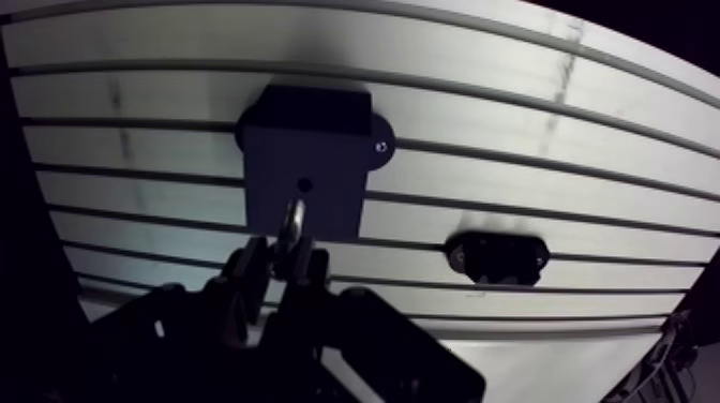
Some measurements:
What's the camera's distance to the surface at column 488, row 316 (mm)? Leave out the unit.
439
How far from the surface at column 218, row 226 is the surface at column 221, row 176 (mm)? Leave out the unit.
58
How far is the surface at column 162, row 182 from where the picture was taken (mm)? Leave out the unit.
329
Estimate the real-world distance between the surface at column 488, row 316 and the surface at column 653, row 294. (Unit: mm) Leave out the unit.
237
